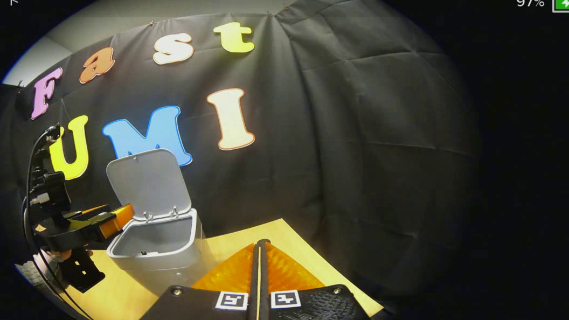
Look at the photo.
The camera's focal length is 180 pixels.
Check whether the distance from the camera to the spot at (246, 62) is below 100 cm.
Yes.
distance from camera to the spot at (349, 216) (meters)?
Around 0.754 m.
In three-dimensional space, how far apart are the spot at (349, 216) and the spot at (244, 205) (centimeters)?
Around 51.0 cm.
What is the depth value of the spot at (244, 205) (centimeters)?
Around 75.5 cm.
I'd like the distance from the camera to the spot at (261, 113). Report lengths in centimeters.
Around 74.3 cm.
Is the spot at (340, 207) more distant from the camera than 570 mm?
Yes.
